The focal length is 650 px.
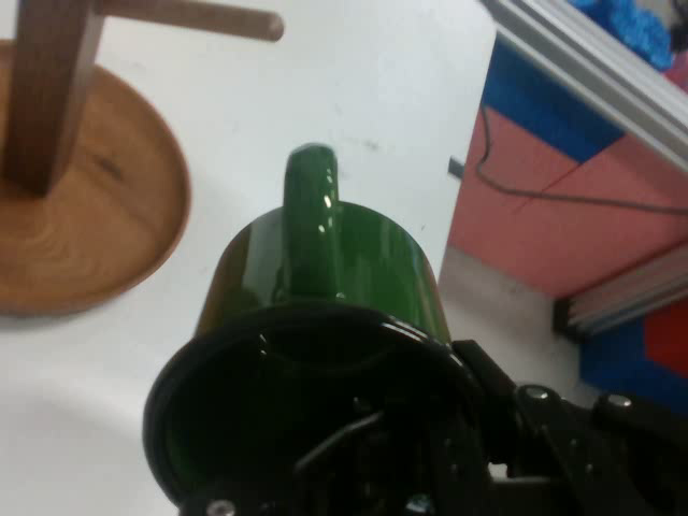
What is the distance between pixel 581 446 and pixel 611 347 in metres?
1.215

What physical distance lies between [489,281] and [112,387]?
3.390ft

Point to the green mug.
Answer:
(324, 324)

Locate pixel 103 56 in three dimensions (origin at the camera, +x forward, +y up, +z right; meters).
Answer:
(0.376, 0.115, -0.138)

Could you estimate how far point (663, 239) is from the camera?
1114 millimetres

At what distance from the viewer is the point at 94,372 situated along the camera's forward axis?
299 mm

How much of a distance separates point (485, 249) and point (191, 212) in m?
0.940

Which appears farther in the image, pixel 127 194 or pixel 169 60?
pixel 169 60

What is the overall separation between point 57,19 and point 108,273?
13.1 centimetres

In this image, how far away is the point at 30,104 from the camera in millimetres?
254

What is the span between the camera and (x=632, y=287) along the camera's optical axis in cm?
118.7

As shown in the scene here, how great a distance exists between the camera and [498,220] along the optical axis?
115.4cm

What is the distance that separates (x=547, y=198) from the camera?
1.081 m

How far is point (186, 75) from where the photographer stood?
1.310 ft

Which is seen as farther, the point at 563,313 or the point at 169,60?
the point at 563,313

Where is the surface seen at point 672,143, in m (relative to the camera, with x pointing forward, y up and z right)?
(0.871, 0.151, 0.434)

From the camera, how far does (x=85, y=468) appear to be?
0.281 meters

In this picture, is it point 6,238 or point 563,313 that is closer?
point 6,238
